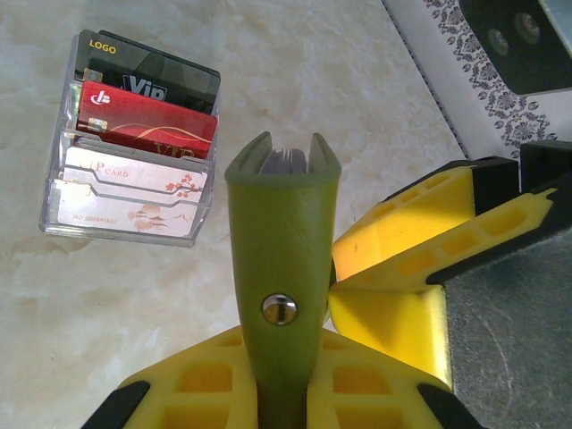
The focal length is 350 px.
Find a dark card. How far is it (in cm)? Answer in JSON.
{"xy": [130, 66], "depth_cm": 23.8}
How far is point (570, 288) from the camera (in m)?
0.07
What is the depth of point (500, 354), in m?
0.08
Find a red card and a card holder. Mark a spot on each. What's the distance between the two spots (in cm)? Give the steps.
Red card: pixel (130, 120), depth ≈ 23.3 cm
Card holder: pixel (112, 191), depth ≈ 23.3 cm
Gap in the image plane ≈ 4.9 cm
Depth gap = 23.3 - 23.3 = 0.0 cm
Straight-line distance = sqrt(gap in the image plane^2 + depth gap^2) = sqrt(4.9^2 + 0.0^2) = 4.9 cm
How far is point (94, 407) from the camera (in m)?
0.21
